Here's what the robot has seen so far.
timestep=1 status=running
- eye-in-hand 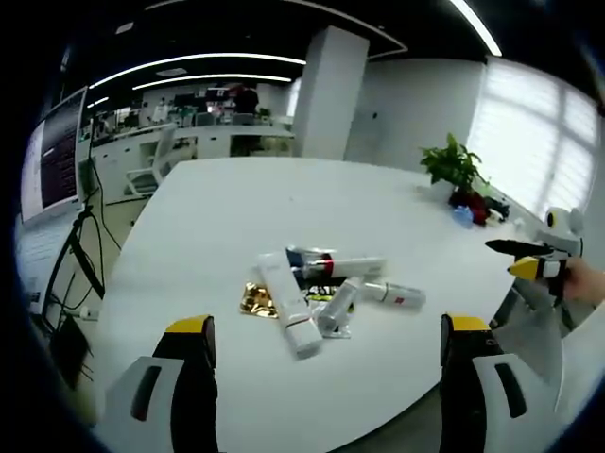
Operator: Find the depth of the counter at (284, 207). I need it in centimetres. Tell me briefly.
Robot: About 56.4 cm from the camera.
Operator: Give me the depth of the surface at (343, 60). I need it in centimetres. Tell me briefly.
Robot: I'd say 198.9 cm.
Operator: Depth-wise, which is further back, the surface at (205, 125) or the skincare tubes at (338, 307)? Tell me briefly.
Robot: The surface at (205, 125) is more distant.
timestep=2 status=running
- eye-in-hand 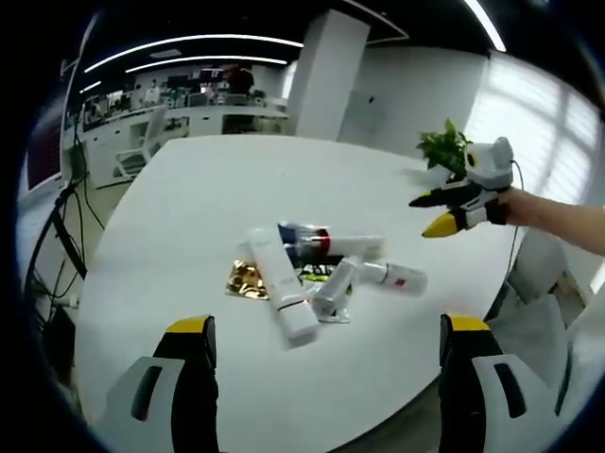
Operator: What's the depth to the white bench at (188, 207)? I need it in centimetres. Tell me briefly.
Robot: It's roughly 35.3 cm from the lens.
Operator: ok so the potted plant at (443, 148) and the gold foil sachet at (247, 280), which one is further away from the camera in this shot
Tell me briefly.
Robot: The potted plant is further away.
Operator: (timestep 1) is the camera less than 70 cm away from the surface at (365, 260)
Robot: yes
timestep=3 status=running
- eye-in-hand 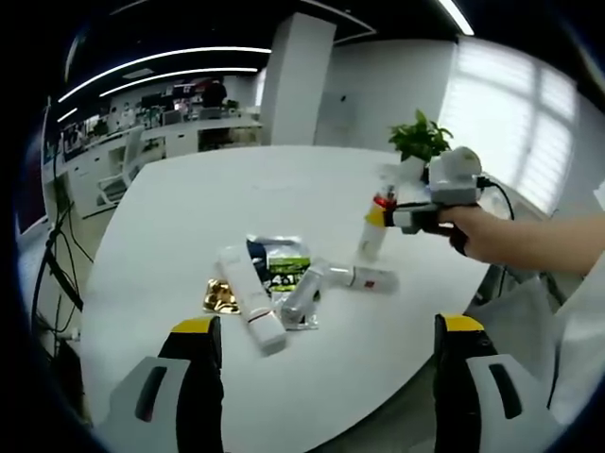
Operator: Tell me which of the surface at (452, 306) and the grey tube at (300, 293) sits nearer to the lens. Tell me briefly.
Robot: The grey tube at (300, 293) is closest.
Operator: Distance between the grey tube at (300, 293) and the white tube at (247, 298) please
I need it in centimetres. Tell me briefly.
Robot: ~7.3 cm
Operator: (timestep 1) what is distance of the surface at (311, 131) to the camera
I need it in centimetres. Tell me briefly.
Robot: The camera is 254.8 cm from the surface at (311, 131).
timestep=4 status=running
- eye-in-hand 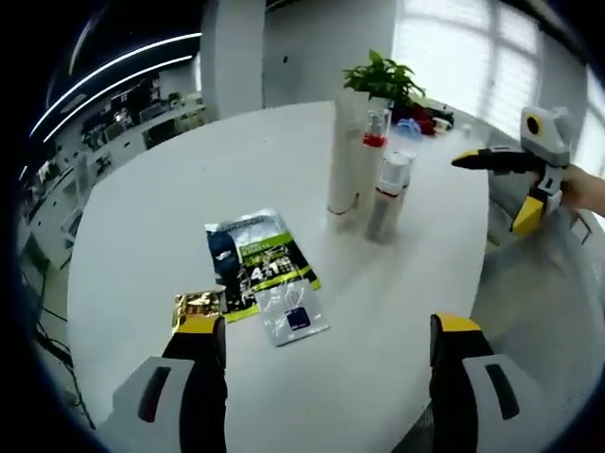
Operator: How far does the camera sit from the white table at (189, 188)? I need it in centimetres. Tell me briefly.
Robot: I'd estimate 35.8 cm.
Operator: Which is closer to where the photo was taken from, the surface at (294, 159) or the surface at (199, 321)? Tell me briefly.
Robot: The nearer one is the surface at (199, 321).
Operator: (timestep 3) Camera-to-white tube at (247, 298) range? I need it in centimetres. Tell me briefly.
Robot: Close to 24.5 cm.
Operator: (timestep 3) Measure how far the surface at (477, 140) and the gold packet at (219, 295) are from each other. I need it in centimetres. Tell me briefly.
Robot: ~247.2 cm
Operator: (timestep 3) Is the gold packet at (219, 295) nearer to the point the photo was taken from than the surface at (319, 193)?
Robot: yes
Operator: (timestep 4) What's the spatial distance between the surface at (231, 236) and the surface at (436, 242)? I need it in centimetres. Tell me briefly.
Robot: roughly 31.2 cm
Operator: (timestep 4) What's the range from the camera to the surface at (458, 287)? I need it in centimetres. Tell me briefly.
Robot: Roughly 22.4 cm from the viewpoint.
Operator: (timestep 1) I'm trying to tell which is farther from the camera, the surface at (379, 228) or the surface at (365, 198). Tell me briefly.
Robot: I'd go with the surface at (365, 198).
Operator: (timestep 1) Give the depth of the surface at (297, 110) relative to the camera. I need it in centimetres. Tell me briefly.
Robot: Depth: 264.7 cm.
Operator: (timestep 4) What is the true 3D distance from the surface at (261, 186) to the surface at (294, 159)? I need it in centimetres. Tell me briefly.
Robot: Estimated: 13.4 cm.
